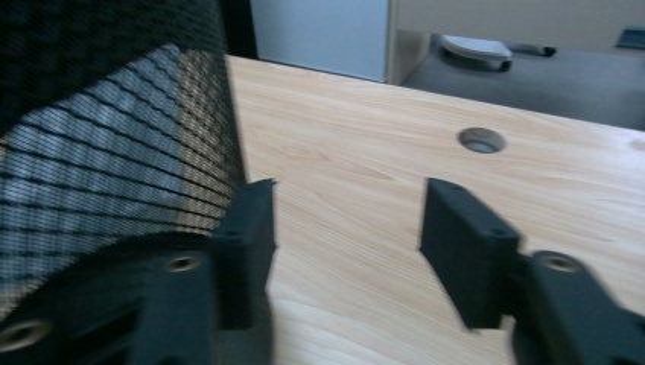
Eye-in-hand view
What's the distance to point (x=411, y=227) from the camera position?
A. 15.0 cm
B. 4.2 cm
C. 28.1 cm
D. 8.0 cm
C. 28.1 cm
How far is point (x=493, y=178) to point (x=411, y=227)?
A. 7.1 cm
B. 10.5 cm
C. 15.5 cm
B. 10.5 cm
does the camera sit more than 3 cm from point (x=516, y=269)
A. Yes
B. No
A. Yes
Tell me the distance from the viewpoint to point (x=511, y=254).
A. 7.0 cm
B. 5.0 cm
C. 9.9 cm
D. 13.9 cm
A. 7.0 cm
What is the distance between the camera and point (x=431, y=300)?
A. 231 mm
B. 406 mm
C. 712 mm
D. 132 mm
A. 231 mm
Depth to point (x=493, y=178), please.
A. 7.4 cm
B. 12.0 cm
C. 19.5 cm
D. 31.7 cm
D. 31.7 cm
